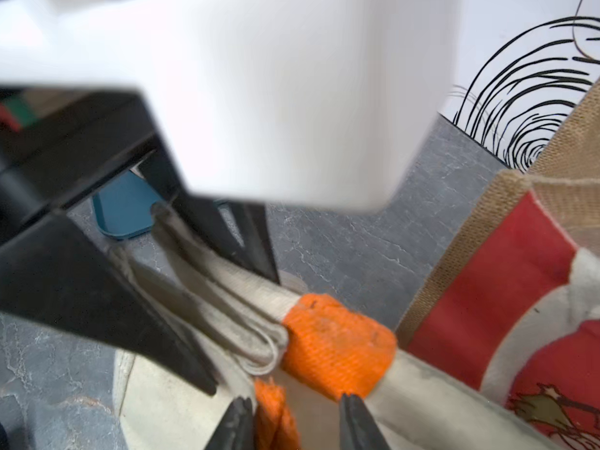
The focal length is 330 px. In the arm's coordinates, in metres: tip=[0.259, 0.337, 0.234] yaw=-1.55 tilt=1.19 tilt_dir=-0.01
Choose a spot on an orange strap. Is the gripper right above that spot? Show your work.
Orange strap: pixel (273, 433)
Going straight down, the gripper lands at: (299, 410)
Error right in the image ≈ -0.007 m
Error up in the image ≈ -0.007 m
Image right, in the arm's axes = (cos(yaw), sin(yaw)) = (cos(-1.55), sin(-1.55)) = (0.021, -1.000)
Image up, in the arm's axes = (-sin(yaw), cos(yaw)) = (1.000, 0.021)
Move = error right · image right + error up · image up = -0.007 · (0.021, -1.000) + (-0.007) · (1.000, 0.021) = (-0.007, 0.007) m
New position = tip + move = (0.259, 0.337) + (-0.007, 0.007) = (0.252, 0.344) m
Length of the move = √((-0.007)² + 0.007²) = 0.010 m
Lined up (within 0.02 m)? 0.010 < 0.02, so yes
